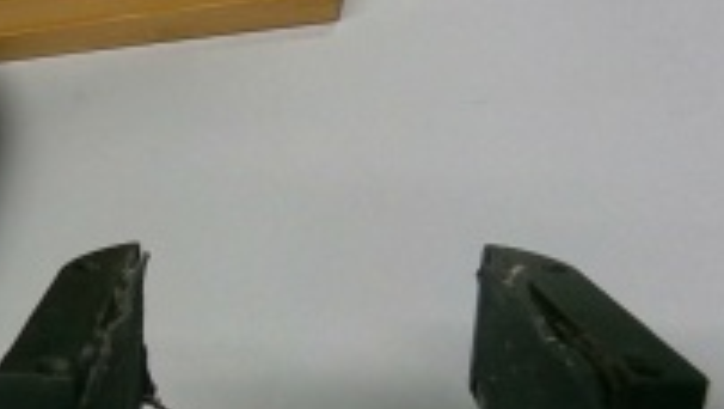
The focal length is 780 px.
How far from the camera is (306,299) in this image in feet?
0.506

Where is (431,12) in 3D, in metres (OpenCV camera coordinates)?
(0.016, -0.047, 0.202)

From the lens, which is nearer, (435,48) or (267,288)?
(267,288)

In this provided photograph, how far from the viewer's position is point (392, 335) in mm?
146

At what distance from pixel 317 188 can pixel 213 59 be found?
0.194 ft

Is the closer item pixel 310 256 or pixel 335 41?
pixel 310 256

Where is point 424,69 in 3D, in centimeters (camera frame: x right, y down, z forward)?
(1.4, -3.1, 18.9)

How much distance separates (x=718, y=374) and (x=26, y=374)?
108mm

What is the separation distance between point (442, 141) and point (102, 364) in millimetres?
112

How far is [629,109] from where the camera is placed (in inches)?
6.67

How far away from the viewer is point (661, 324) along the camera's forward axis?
0.452ft

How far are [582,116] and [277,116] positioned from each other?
2.68 inches

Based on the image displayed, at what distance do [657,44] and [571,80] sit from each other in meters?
0.020

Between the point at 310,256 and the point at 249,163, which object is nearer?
the point at 310,256

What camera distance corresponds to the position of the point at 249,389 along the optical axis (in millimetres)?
144

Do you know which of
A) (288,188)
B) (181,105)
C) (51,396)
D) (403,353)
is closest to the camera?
(51,396)

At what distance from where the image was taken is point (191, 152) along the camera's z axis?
0.616ft

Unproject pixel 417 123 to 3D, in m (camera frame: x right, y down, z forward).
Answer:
(0.012, -0.018, 0.178)

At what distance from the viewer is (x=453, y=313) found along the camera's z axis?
0.480ft

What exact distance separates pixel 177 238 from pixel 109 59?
0.076 metres

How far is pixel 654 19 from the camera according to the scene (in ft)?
0.606

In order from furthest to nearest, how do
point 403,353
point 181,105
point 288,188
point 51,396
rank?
point 181,105
point 288,188
point 403,353
point 51,396

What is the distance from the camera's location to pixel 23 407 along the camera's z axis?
66mm
